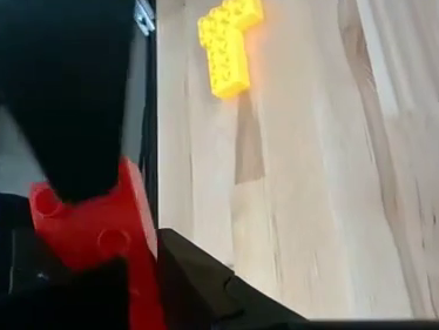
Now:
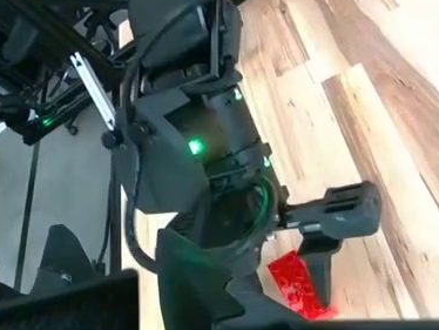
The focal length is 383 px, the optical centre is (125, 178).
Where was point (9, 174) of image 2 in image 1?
hidden
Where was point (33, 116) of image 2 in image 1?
hidden
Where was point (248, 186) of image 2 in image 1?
moved
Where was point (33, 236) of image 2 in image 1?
hidden
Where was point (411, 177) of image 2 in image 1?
out of view
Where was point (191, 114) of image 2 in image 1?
moved
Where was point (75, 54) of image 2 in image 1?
out of view
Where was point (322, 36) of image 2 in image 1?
out of view
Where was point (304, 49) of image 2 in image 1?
out of view
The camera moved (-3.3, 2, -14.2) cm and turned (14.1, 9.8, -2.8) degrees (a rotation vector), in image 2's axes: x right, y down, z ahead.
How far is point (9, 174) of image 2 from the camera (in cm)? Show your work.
Same point in image 1: hidden, so can't triangulate
Estimated depth ≈ 287.0 cm
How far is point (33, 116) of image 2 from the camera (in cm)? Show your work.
Same point in image 1: hidden, so can't triangulate
Estimated depth ≈ 86.2 cm
